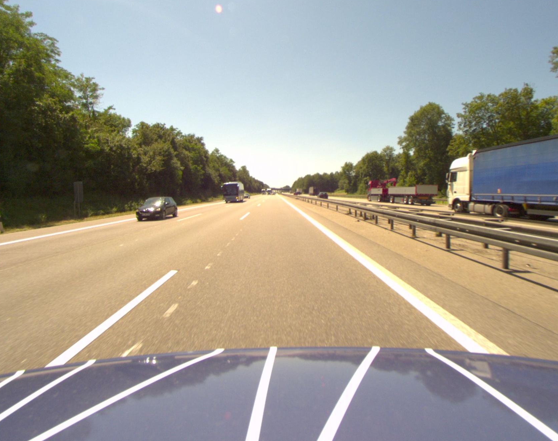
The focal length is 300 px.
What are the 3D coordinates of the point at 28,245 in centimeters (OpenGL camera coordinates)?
(-912, -89, -1088)

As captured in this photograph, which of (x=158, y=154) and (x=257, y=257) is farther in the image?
(x=158, y=154)

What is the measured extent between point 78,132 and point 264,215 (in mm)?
17901

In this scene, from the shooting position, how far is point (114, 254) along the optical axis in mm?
8839

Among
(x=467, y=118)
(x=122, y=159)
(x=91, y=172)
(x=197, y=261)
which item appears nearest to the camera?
(x=197, y=261)

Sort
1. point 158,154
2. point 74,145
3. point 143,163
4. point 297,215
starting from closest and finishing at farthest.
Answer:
point 297,215 → point 74,145 → point 143,163 → point 158,154

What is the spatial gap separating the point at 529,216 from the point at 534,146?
3290 mm

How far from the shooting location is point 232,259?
7.61 meters

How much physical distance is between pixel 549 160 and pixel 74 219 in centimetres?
2897

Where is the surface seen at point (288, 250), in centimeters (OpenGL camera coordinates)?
(23, -82, -869)

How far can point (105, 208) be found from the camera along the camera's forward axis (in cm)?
2718

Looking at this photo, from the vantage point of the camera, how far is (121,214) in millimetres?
27230

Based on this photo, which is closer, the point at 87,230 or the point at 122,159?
the point at 87,230

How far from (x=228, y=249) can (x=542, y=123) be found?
252ft

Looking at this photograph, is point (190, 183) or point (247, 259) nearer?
point (247, 259)

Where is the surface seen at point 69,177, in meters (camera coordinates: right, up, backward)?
(-17.94, 3.68, -25.22)

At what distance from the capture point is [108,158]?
3163cm

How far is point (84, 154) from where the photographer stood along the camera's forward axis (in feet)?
84.2

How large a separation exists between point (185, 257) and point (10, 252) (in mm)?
6385

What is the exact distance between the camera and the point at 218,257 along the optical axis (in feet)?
25.9

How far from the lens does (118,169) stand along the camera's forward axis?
106 ft

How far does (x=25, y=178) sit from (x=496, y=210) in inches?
1207

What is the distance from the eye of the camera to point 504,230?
6999mm
